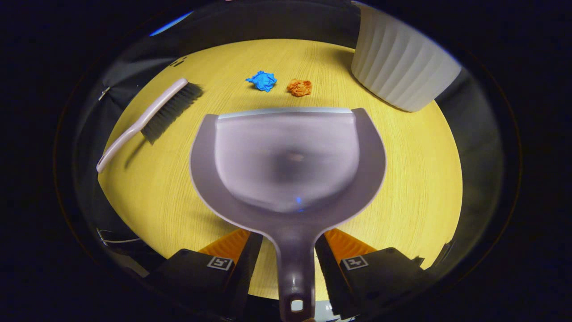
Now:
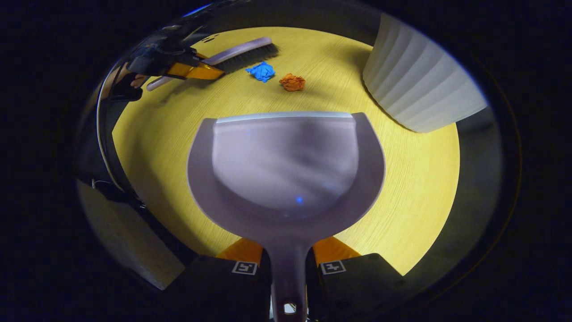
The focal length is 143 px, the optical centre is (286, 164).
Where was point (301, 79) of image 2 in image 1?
[308, 83]
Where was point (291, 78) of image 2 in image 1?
[299, 82]
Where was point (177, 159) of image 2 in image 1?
[189, 193]
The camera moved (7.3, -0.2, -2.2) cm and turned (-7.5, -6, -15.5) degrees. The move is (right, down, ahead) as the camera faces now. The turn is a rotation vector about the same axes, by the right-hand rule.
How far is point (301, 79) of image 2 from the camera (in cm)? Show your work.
Match in image 1: (308, 83)
Lens distortion: too large to triangulate
Depth by eye ≈ 19.0 cm
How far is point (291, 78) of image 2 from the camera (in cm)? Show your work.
Match in image 1: (299, 82)
Lens distortion: too large to triangulate
Depth by eye ≈ 18.9 cm
